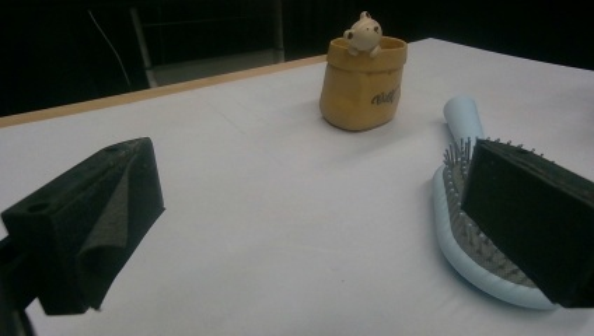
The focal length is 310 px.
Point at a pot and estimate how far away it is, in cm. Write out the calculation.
Position in the image: (363, 84)
Endpoints: (354, 130), (373, 18)
Size in pixels = sqrt((373 - 354)^2 + (130 - 18)^2) = 114 px
Real size: about 10.0 cm
Distance = focal length * real size / size in pixels = 310 * 10.0 / 114 = 27.2 cm
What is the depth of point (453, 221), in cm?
17.8
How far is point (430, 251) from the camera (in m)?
0.182
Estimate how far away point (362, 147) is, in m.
0.282
